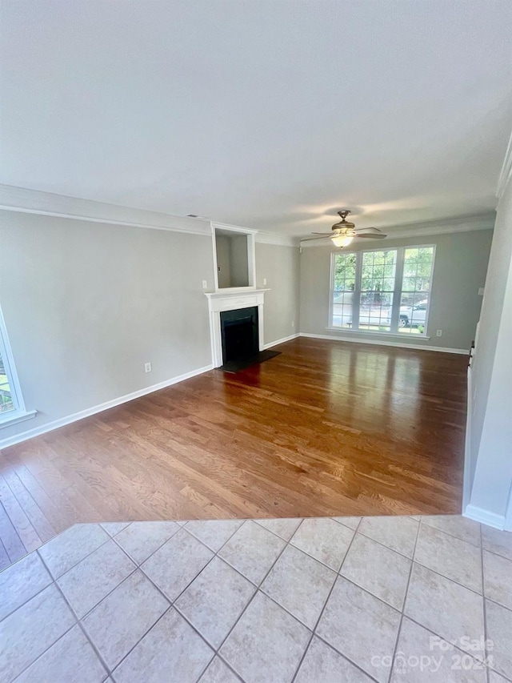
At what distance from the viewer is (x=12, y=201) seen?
250 centimetres

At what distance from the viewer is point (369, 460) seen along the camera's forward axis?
2.33 m

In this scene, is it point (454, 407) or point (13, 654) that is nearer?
point (13, 654)

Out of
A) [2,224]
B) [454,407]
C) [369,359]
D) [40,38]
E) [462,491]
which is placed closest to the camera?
[40,38]

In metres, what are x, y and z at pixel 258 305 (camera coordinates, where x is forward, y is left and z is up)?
(5.52, -0.04, 0.71)

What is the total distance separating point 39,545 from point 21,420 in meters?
1.50

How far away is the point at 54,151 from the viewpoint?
1.85 metres

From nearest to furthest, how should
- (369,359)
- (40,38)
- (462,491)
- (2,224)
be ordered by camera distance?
1. (40,38)
2. (462,491)
3. (2,224)
4. (369,359)

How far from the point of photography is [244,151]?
1.92 m

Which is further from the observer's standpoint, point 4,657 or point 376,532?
point 376,532

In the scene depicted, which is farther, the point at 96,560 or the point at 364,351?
the point at 364,351

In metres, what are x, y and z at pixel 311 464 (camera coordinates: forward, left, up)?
(2.31, -0.46, -1.01)

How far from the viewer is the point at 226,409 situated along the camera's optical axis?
3283 mm

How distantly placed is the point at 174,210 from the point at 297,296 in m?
3.94

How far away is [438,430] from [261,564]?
216 cm

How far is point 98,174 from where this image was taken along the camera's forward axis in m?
2.29

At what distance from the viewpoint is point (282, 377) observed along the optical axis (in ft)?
14.0

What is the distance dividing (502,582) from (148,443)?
8.54 ft

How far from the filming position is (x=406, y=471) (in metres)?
2.19

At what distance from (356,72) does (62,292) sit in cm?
303

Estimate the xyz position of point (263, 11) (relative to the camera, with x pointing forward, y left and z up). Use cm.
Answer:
(91, -2, 107)

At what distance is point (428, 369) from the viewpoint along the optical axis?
175 inches

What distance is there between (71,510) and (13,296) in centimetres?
196
